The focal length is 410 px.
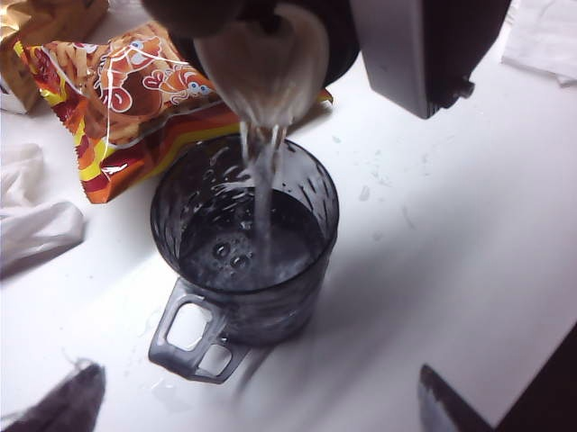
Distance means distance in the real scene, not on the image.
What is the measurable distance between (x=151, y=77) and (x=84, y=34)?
0.155 metres

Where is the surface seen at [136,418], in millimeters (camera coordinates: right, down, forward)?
(-82, 104, 212)

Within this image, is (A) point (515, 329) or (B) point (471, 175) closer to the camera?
(A) point (515, 329)

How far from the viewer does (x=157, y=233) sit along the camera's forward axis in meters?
0.160

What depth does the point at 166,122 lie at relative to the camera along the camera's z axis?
0.792 ft

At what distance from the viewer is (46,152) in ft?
0.964

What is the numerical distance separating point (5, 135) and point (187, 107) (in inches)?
6.22

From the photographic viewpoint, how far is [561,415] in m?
0.217

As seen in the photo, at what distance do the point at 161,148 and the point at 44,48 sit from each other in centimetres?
10.2

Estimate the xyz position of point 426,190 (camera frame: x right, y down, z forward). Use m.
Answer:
(0.091, -0.019, 0.286)

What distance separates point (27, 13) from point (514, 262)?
14.55 inches

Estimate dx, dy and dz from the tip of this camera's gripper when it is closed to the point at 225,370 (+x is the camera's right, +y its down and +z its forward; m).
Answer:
(-0.027, 0.041, 0.116)

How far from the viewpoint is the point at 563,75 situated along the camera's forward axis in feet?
1.129

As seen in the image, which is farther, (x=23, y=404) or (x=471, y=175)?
(x=471, y=175)

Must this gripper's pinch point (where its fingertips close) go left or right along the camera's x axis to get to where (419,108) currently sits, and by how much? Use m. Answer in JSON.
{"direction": "right", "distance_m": 0.050}

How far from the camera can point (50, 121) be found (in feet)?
1.010

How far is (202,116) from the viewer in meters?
0.257

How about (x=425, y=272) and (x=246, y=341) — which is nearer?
(x=246, y=341)

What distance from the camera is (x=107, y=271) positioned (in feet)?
0.822

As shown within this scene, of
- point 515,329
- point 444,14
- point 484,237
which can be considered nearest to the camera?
point 444,14

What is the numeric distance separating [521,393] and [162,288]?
0.690ft

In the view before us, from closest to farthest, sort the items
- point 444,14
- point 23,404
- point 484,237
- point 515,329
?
point 444,14, point 23,404, point 515,329, point 484,237

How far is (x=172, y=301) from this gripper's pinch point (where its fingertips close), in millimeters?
75

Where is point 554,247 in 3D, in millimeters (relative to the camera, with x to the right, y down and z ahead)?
(168, 19, 267)

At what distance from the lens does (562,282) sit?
25.5cm

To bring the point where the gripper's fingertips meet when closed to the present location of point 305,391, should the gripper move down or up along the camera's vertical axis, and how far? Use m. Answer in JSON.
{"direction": "down", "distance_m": 0.055}

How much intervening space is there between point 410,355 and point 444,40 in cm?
17.5
